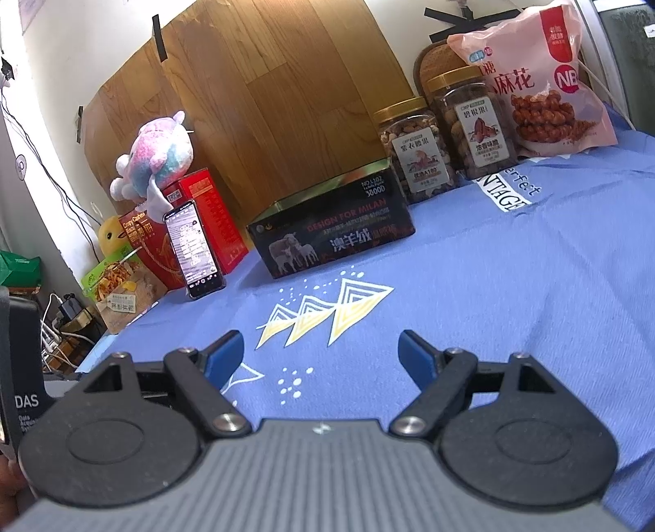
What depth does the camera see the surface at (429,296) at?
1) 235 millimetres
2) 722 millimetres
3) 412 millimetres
1)
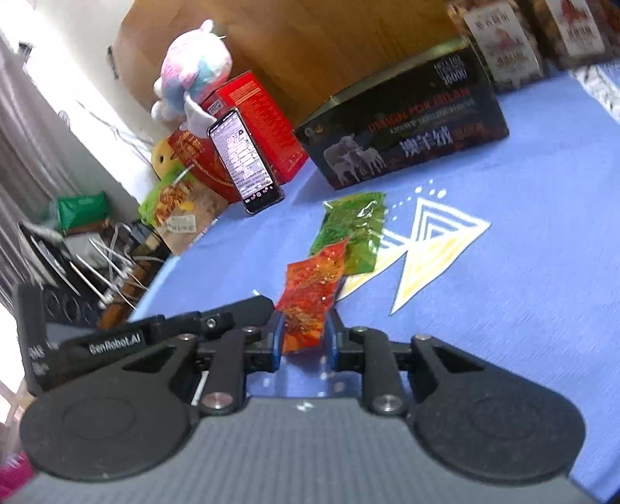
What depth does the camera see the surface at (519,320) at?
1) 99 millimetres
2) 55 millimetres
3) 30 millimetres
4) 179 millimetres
1)
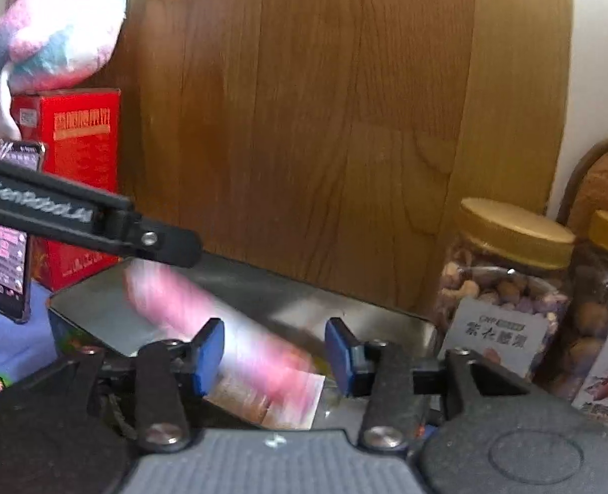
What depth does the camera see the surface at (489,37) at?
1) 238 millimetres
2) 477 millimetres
1)
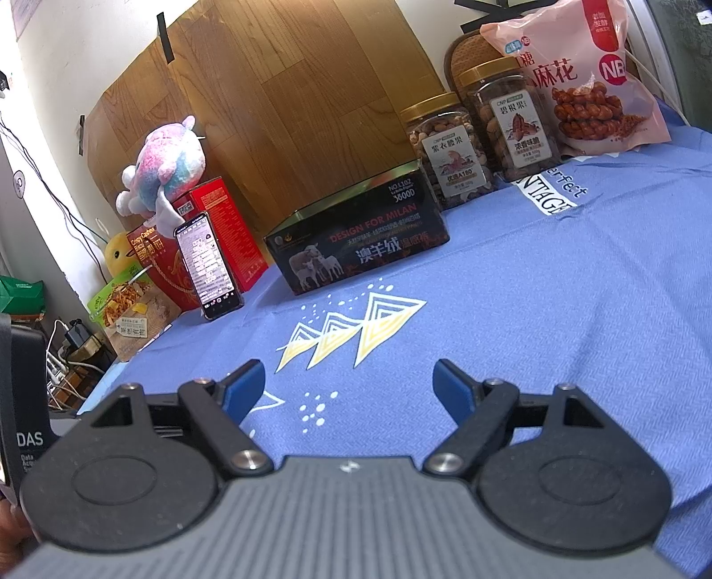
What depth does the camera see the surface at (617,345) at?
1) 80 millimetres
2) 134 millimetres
2)
